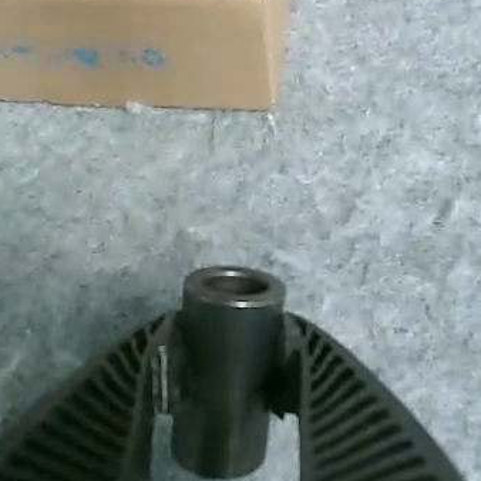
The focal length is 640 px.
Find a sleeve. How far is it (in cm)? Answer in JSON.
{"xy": [228, 380], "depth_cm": 12.0}
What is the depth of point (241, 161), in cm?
21.4
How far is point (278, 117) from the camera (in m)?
0.222
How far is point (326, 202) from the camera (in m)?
0.201
